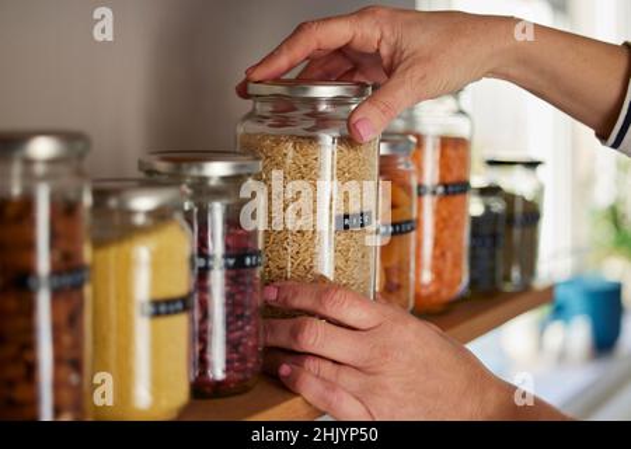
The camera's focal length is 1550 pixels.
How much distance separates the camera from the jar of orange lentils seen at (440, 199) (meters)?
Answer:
1.233 m
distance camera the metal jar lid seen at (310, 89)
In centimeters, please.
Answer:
103.0 cm
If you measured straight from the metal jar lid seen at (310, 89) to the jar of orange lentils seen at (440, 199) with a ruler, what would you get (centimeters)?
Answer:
23.8 cm
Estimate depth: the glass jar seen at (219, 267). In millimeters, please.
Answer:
955 mm
